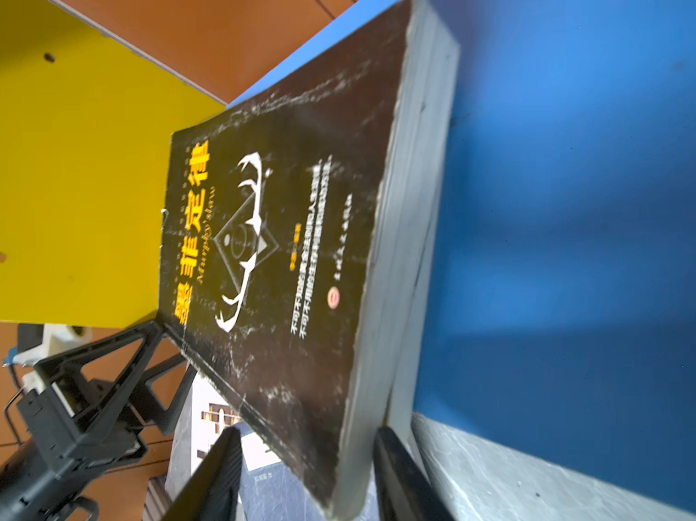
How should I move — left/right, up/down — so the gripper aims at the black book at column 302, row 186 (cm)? right by 0.0 cm, up by 6.0 cm
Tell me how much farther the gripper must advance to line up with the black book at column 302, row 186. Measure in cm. 5.8 cm
